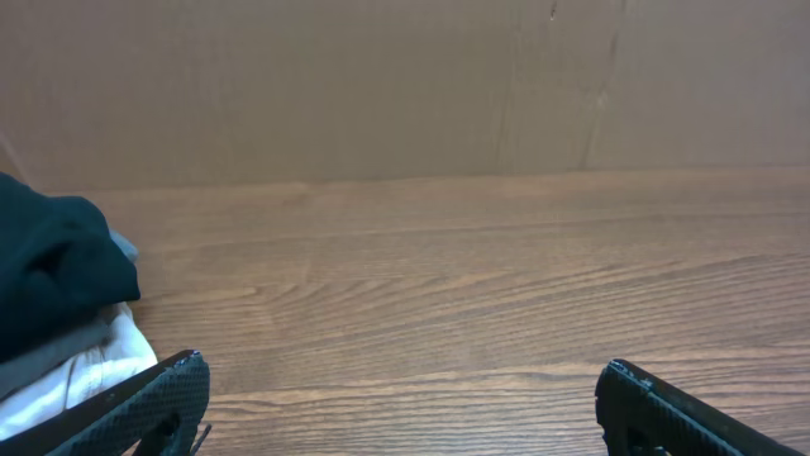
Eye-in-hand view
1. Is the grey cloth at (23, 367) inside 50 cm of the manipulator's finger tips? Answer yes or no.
Yes.
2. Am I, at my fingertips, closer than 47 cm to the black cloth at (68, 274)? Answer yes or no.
Yes.
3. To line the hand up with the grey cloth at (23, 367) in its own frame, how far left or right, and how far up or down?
Left: 22.1 cm / down: 10.4 cm.
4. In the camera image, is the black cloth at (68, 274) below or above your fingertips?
Above.
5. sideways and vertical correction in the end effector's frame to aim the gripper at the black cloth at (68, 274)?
Left: 19.6 cm / down: 5.6 cm.
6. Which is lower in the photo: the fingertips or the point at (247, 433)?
The point at (247, 433).
